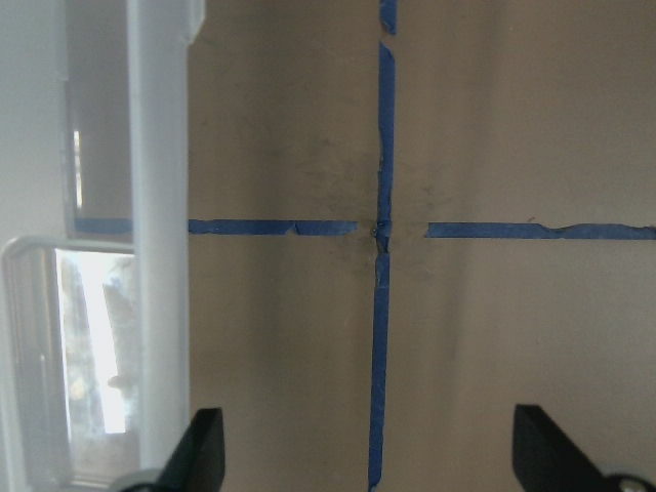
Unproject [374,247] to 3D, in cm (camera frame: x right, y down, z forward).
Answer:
(2.7, 0.3, 31.4)

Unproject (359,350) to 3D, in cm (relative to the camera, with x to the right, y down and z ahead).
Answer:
(1.7, 7.5, 33.0)

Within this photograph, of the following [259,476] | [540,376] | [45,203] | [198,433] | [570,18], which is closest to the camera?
[198,433]

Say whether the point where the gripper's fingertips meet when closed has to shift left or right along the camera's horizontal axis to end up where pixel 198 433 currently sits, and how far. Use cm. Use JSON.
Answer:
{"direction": "left", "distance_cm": 4.8}

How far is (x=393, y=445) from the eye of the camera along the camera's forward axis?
0.346 metres

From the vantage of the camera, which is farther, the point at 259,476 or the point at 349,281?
the point at 259,476

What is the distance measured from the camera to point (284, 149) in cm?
30.1

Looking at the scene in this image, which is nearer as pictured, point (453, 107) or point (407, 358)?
point (453, 107)

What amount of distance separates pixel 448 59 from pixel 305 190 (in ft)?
0.388

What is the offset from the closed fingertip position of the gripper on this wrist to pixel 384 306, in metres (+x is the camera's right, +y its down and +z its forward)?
(0.024, -0.016, 0.163)

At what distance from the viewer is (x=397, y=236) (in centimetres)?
31.2

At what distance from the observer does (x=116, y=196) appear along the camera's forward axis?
1.019ft

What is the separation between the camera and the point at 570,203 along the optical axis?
30.5 cm

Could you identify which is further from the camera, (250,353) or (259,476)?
(259,476)

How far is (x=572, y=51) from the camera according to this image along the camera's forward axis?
11.24 inches

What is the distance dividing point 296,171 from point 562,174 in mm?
169

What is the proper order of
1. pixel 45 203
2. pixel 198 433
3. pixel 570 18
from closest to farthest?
1. pixel 198 433
2. pixel 570 18
3. pixel 45 203

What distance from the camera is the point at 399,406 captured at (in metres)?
0.339

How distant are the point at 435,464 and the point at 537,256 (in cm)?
16.9

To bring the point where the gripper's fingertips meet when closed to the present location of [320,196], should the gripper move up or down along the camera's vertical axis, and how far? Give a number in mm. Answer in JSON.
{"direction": "up", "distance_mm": 90}

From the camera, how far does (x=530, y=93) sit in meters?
0.291

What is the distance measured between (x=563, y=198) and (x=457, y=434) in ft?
0.594

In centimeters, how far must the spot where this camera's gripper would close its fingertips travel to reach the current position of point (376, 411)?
19.1

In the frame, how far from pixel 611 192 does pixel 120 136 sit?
0.316m

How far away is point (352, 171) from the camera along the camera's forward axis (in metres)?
0.304

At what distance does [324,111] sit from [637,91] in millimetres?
193

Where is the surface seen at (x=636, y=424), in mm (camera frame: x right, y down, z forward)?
(217, 131, 338)
